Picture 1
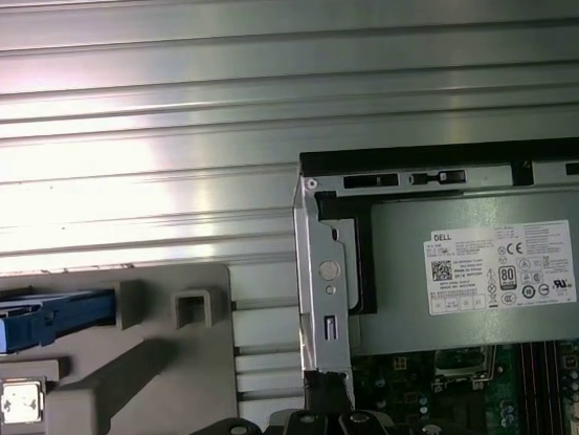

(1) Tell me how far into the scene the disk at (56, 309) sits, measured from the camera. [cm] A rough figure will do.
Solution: 24
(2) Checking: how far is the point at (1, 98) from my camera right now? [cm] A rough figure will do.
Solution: 38
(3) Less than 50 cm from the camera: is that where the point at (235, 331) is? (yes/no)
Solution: Yes
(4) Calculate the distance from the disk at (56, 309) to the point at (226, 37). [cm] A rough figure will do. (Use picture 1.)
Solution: 27
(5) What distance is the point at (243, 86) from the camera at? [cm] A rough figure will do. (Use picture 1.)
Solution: 38
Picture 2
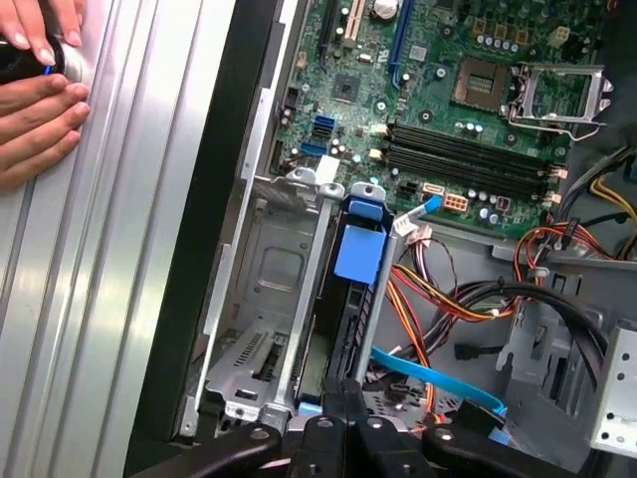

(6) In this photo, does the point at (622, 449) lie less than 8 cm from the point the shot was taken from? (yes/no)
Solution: No
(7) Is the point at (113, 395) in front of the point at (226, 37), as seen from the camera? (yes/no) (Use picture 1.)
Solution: Yes
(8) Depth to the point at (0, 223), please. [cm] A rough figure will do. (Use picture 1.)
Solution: 37
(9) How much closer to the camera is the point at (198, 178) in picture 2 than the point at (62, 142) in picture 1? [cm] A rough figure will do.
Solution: 19
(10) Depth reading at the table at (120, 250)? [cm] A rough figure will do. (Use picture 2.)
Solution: 36
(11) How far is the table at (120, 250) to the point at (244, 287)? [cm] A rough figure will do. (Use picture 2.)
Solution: 12
